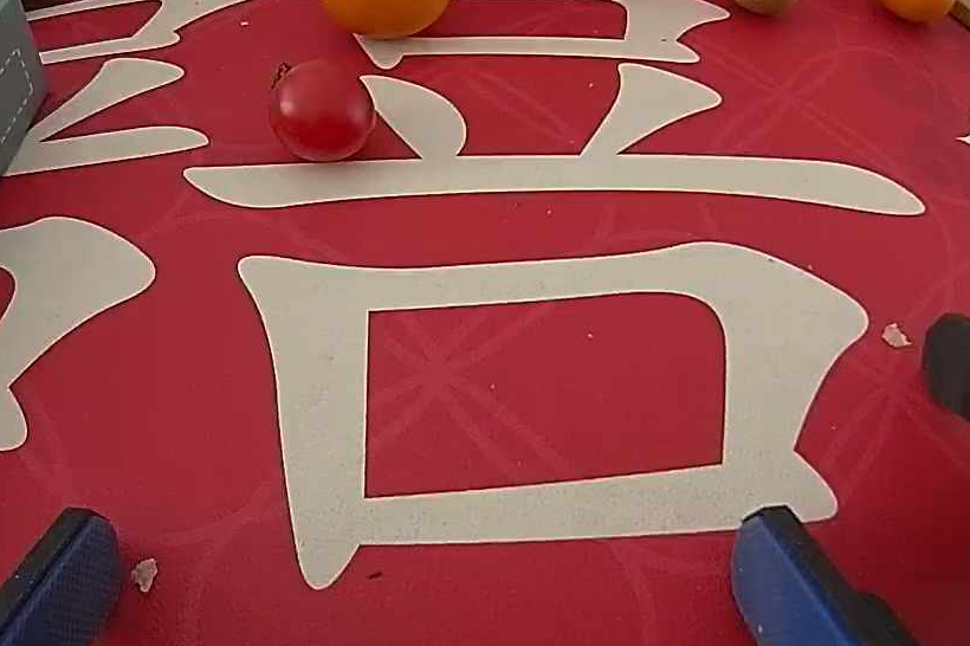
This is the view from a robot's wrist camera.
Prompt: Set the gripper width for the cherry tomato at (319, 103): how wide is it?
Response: That'd be about 2.3 centimeters.

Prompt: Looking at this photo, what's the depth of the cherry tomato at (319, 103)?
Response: Somewhere near 15.2 centimeters.

